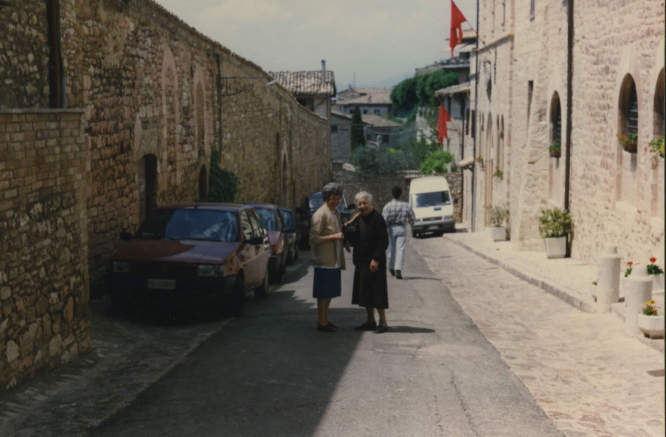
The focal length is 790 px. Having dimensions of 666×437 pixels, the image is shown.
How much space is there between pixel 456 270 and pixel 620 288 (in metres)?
6.79

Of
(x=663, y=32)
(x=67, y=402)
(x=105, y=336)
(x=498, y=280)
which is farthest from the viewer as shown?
(x=498, y=280)

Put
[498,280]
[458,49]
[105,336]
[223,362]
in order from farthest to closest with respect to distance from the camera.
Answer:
[458,49]
[498,280]
[105,336]
[223,362]

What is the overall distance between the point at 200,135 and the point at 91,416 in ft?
43.7

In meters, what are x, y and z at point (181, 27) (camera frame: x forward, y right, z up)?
(17.03, -3.26, 4.13)

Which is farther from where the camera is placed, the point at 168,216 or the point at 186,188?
the point at 186,188

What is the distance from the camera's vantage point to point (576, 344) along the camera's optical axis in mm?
9281

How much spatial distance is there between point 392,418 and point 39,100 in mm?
4598

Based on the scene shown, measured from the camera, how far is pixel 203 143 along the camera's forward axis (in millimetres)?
18984

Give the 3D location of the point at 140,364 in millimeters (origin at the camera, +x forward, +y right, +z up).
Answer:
(7719, -1880, -1425)

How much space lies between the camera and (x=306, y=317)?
10492 mm

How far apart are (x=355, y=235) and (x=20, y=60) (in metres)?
4.10

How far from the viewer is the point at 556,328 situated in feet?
33.8

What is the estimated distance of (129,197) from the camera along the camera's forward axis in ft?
43.9

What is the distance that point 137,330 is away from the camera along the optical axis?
942 cm

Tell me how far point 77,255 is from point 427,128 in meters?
65.4

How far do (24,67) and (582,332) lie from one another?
275 inches

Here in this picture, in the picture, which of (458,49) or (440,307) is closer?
(440,307)

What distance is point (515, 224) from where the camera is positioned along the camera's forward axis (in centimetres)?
2114

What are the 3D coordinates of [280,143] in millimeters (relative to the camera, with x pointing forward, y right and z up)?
(30453, -2021, 2908)

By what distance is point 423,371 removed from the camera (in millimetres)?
7340

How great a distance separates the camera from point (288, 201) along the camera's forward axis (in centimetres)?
3341

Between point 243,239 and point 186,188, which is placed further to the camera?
point 186,188
